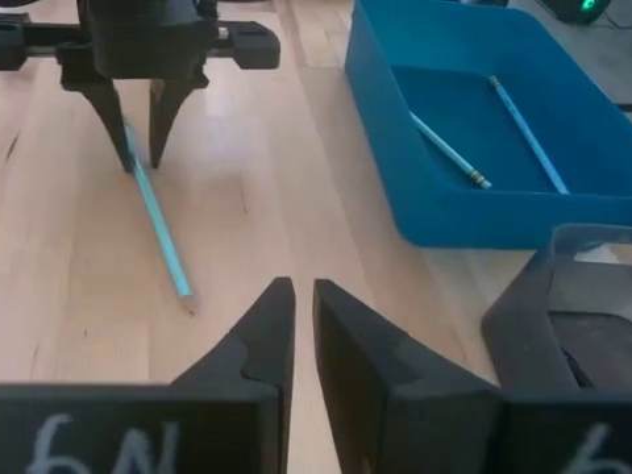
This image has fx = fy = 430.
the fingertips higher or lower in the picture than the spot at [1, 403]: higher
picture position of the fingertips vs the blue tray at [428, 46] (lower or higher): lower
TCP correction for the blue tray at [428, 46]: right 162 mm, then up 83 mm
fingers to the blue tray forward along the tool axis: 381 mm
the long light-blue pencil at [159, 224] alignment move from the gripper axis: left 77 mm, then down 37 mm
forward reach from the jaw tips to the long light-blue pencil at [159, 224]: 169 mm
